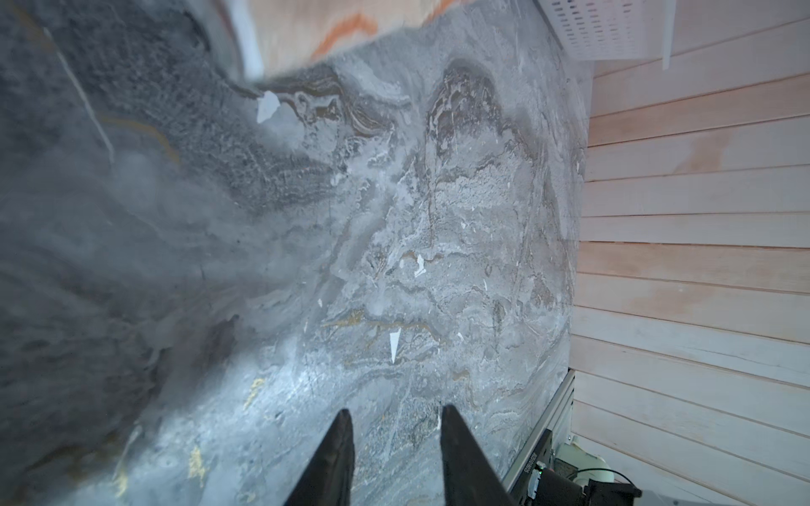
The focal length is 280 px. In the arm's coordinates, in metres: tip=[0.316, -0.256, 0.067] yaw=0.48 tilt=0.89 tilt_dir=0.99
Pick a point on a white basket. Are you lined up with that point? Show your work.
White basket: pixel (600, 28)
Where the gripper would land if lowered straight down: (306, 371)
Gap right in the image ≈ 0.312 m
Gap up in the image ≈ 0.261 m
Image right, in the arm's axes = (cos(yaw), sin(yaw)) = (cos(0.48), sin(0.48)) = (0.887, 0.462)
Image up, in the arm's axes = (-sin(yaw), cos(yaw)) = (-0.462, 0.887)
Move = gap right · image right + gap up · image up = 0.312 · (0.887, 0.462) + 0.261 · (-0.462, 0.887) = (0.156, 0.376) m
New position = tip + move = (0.316, -0.256) + (0.156, 0.376) = (0.472, 0.120) m
Distance to move = √(0.156² + 0.376²) = 0.407 m
Lined up (within 0.02 m)? 0.407 ≥ 0.02, so no
